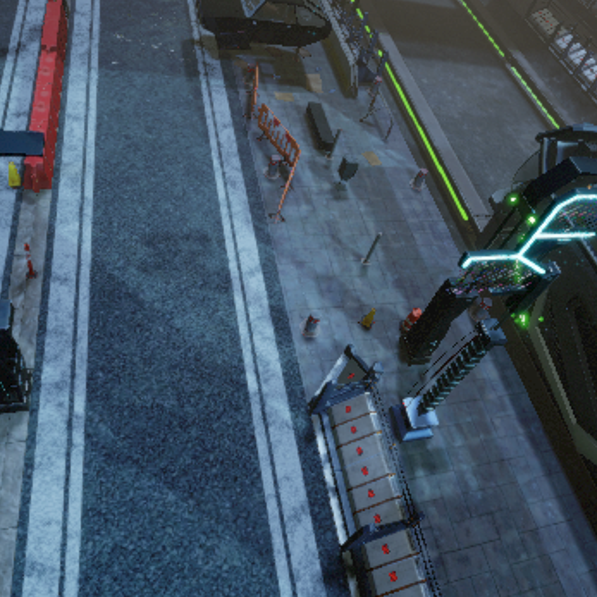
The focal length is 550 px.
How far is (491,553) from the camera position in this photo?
1023 cm

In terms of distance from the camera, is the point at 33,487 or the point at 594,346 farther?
the point at 594,346

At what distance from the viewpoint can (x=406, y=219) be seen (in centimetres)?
1451

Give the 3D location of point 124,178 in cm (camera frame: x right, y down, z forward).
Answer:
(-409, -294, 1311)

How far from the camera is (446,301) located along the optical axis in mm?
10321

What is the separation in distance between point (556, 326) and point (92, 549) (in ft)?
30.3

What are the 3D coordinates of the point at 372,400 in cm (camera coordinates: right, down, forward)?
(152, 193, 1134)

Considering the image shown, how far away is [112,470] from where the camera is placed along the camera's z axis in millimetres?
9659

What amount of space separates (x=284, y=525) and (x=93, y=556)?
287 cm

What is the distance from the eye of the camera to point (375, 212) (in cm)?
1438

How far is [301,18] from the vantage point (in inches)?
616

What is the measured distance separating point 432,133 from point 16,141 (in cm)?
1473

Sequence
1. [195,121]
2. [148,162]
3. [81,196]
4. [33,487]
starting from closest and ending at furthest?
1. [33,487]
2. [81,196]
3. [148,162]
4. [195,121]

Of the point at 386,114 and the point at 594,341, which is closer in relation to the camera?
the point at 594,341

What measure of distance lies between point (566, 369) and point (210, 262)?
25.7 feet

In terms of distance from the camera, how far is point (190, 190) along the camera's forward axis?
1336 centimetres

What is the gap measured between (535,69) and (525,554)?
819 inches

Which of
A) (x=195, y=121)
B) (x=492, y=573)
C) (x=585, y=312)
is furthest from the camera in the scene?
(x=195, y=121)

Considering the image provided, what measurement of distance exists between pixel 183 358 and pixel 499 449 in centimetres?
651

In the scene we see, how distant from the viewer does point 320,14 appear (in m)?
16.1

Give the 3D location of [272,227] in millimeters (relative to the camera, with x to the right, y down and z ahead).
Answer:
(-591, -1781, 13272)

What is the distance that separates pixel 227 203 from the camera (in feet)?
43.9

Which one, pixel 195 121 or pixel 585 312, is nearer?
pixel 585 312
